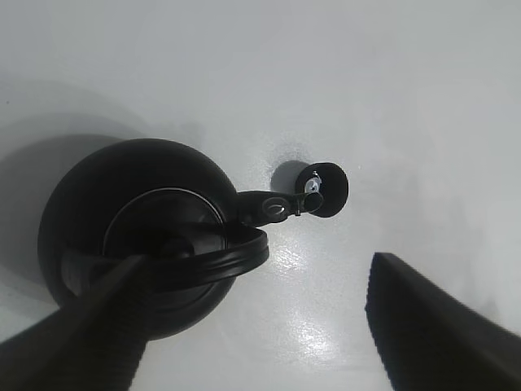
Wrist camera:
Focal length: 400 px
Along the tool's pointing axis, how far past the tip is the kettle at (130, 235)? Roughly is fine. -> ~4 in
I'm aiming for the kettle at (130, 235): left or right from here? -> left
